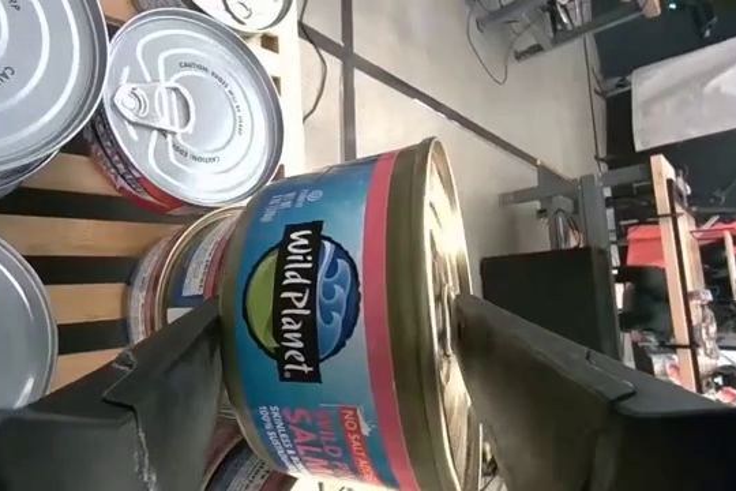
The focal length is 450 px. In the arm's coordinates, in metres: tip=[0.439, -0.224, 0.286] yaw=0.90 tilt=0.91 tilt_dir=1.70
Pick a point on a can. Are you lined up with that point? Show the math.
Can: pixel (346, 266)
Where the gripper would land if it went straight down: (187, 329)
Offset right in the image ≈ -0.018 m (as if seen from straight overhead; perspective puts the point's pixel right of the landing spot)
Offset up in the image ≈ 0.009 m
Image right, in the arm's axes = (cos(yaw), sin(yaw)) = (cos(0.90), sin(0.90)) = (0.622, 0.783)
Image up, in the arm's axes = (-sin(yaw), cos(yaw)) = (-0.783, 0.622)
Move = offset right · image right + offset up · image up = -0.018 · (0.622, 0.783) + 0.009 · (-0.783, 0.622) = (-0.018, -0.008) m
New position = tip + move = (0.439, -0.224) + (-0.018, -0.008) = (0.421, -0.232) m
Distance to move = √((-0.018)² + (-0.008)²) = 0.01970 m
Lined up (within 0.02 m)? 0.01970 < 0.02, so yes
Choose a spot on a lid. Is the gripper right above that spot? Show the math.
Lid: pixel (192, 109)
Where the gripper would land if it went straight down: (187, 329)
Offset right in the image ≈ -0.007 m
Offset up in the image ≈ 0.090 m
Image right, in the arm's axes = (cos(yaw), sin(yaw)) = (cos(0.90), sin(0.90)) = (0.622, 0.783)
Image up, in the arm's axes = (-sin(yaw), cos(yaw)) = (-0.783, 0.622)
Move = offset right · image right + offset up · image up = -0.007 · (0.622, 0.783) + 0.090 · (-0.783, 0.622) = (-0.075, 0.050) m
New position = tip + move = (0.439, -0.224) + (-0.075, 0.050) = (0.364, -0.174) m
Distance to move = √((-0.075)² + 0.050²) = 0.090 m
Lined up (within 0.02 m)? 0.090 ≥ 0.02, so no
